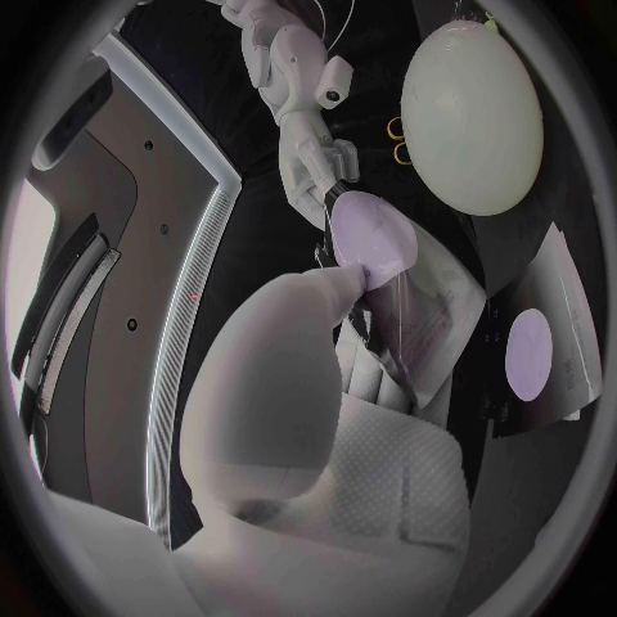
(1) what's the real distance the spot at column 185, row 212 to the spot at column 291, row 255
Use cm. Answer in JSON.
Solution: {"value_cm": 100.1}
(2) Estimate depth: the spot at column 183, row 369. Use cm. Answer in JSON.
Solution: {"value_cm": 111.2}
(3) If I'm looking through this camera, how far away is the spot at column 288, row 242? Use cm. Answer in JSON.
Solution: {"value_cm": 92.3}
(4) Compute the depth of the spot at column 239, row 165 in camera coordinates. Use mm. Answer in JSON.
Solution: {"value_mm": 1439}
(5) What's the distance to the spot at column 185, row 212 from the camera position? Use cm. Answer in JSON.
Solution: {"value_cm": 109.9}
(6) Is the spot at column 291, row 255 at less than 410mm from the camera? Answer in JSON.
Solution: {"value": false}
